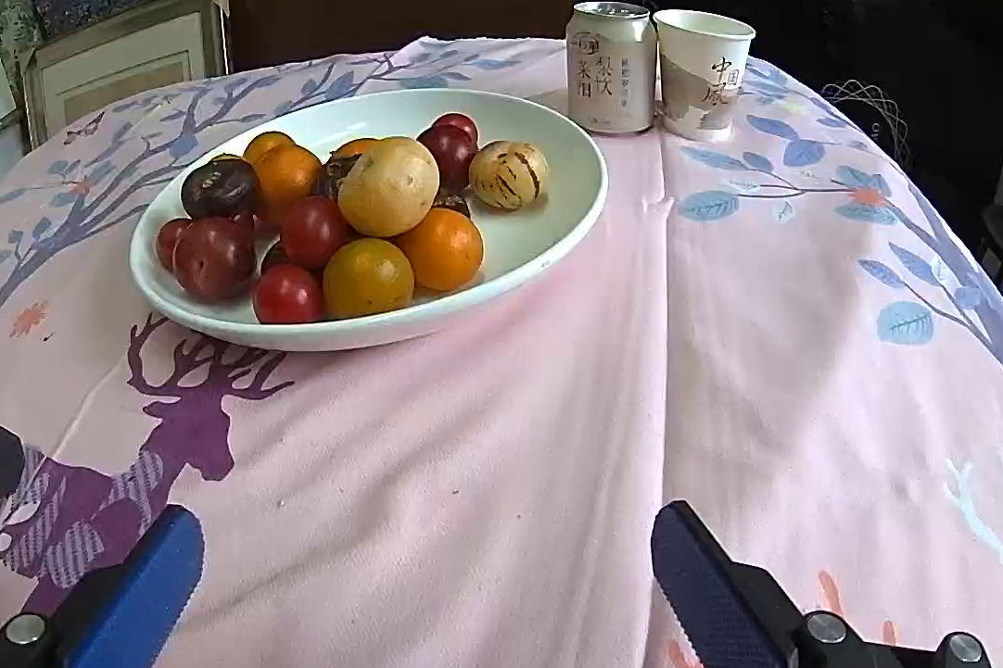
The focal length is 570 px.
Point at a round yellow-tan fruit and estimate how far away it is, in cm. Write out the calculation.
Position in the image: (510, 171)
Edges: (469, 175), (549, 175)
Size in the image = 549 - 469 = 80 px
True size ≈ 4.1 cm
Distance = focal length * true size / size in the image = 570 * 4.1 / 80 = 29.2 cm
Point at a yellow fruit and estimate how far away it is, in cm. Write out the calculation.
Position in the image: (391, 184)
Edges: (360, 231), (421, 144)
Size in the image = sqrt((421 - 360)^2 + (231 - 144)^2) = 106 px
True size ≈ 4.3 cm
Distance = focal length * true size / size in the image = 570 * 4.3 / 106 = 23.1 cm
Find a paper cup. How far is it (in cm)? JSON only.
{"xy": [701, 46], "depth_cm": 29.9}
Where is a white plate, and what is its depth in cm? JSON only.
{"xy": [397, 113], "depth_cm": 37.6}
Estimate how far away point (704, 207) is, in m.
0.29
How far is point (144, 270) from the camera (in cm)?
25.6
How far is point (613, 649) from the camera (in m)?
0.14
